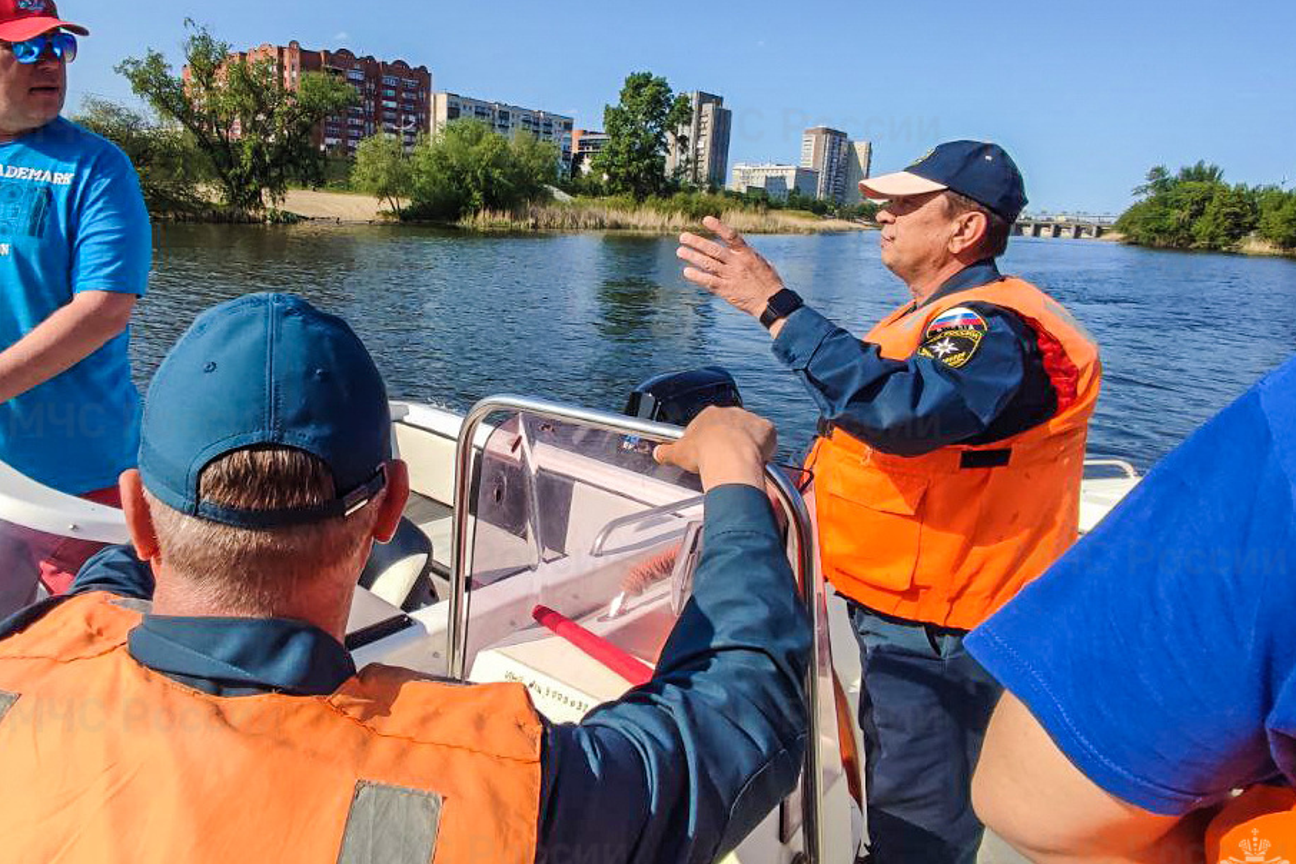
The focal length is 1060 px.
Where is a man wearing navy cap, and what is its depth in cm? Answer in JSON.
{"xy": [931, 507], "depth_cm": 185.3}
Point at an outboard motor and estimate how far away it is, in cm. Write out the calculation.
Pixel: (684, 394)
Endpoints: (627, 406), (737, 384)
Size in the image = √((737 - 627)² + (406 - 384)²) = 112 px
Real size ≈ 27.5 cm
Depth = focal length × real size / size in the image = 1060 × 27.5 / 112 = 260.3 cm
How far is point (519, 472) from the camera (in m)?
2.270
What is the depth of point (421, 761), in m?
0.931
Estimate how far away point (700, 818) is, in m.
0.991
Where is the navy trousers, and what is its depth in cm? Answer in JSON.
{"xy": [920, 790], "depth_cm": 184.4}
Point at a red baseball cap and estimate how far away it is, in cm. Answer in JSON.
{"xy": [3, 7], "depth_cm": 194.6}
